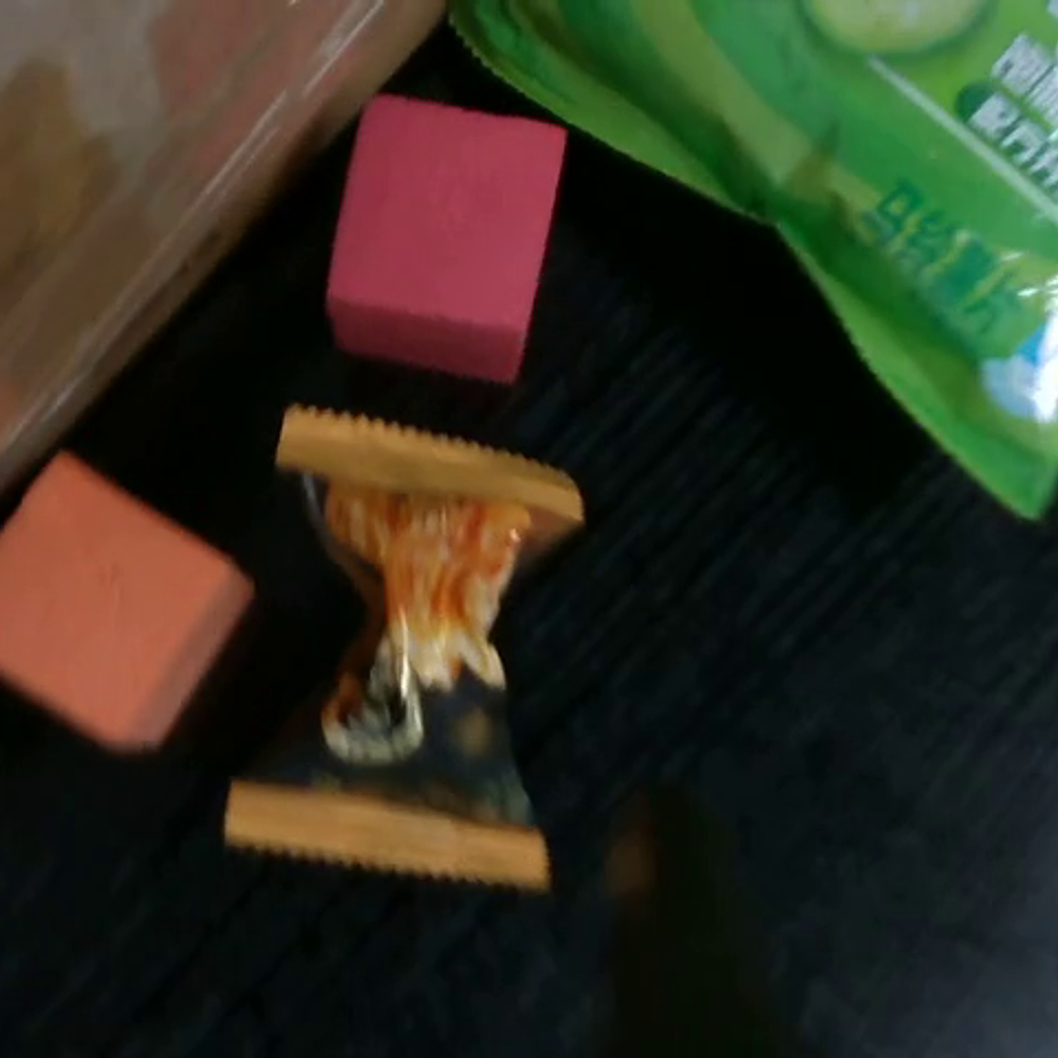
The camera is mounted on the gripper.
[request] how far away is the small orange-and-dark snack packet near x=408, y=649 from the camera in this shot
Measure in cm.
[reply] Around 21.7 cm
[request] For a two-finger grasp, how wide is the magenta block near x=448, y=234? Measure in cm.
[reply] Around 3.6 cm
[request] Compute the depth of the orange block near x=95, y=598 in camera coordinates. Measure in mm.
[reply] Around 220 mm
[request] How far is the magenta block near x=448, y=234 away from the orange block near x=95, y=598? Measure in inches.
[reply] Around 3.4 in
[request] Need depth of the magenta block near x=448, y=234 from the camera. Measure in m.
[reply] Around 0.233 m
